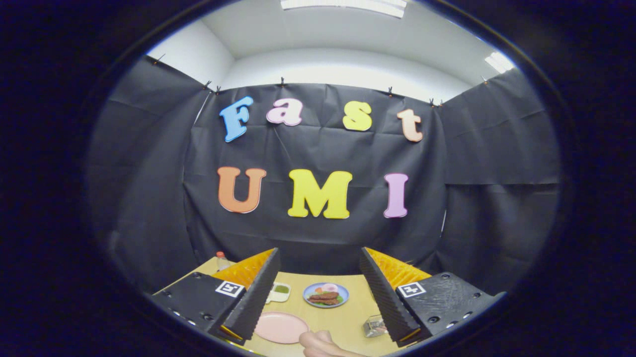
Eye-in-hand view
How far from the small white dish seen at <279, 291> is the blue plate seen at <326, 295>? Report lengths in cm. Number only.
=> 20.7
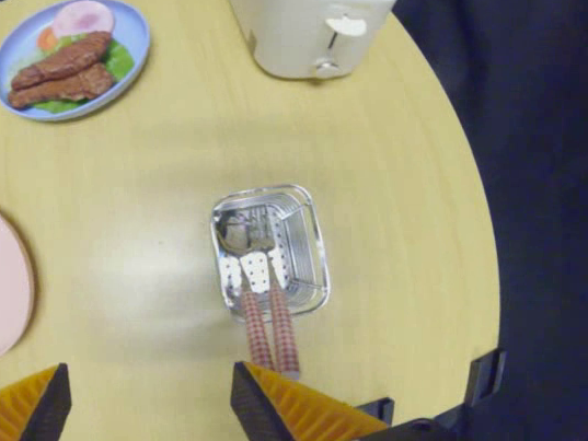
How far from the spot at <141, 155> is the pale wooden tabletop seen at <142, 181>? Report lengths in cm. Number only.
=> 3.1
